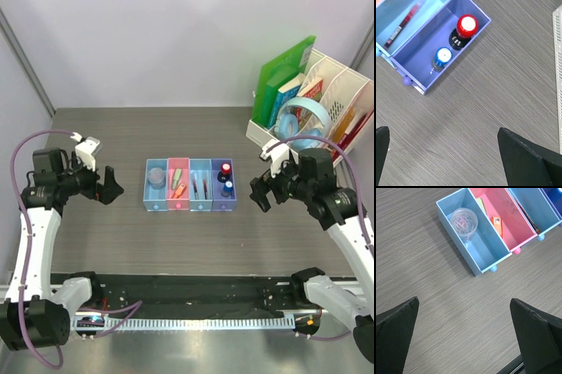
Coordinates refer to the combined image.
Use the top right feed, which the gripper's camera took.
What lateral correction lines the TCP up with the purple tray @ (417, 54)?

5 cm to the left.

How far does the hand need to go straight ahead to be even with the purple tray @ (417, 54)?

24 cm.

